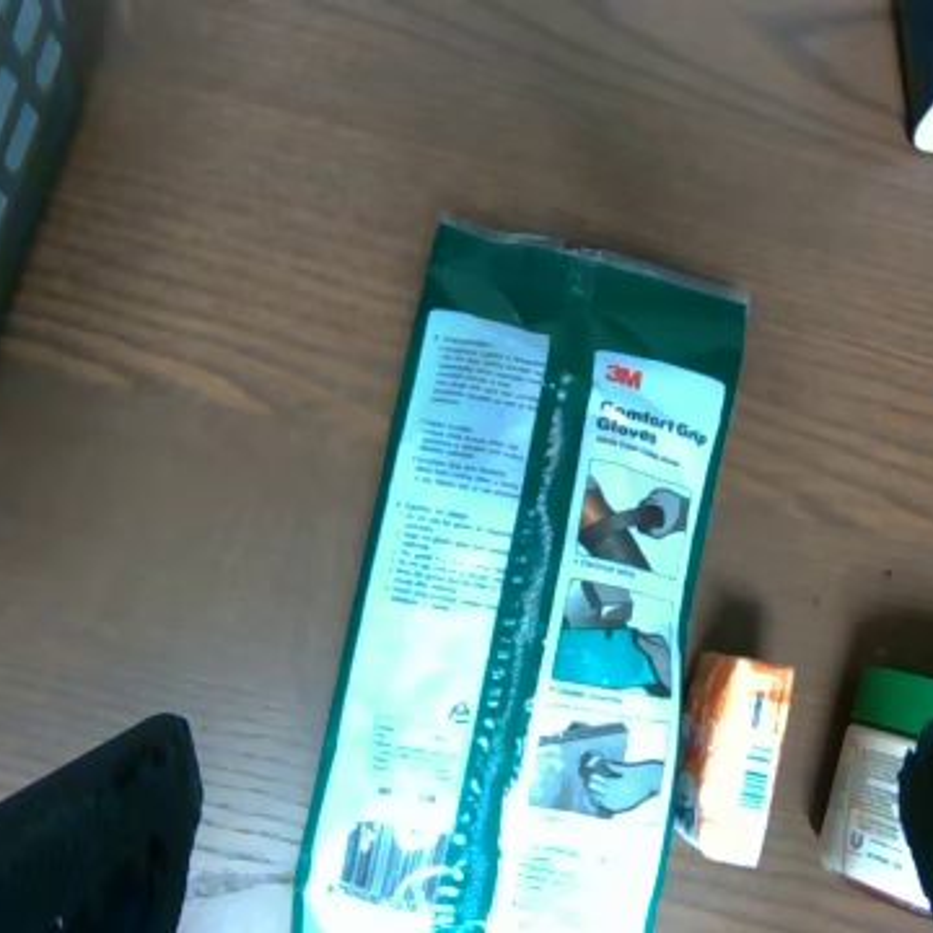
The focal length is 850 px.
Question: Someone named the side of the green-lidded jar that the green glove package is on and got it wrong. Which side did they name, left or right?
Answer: right

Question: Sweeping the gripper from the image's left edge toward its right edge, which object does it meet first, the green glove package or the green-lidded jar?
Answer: the green glove package

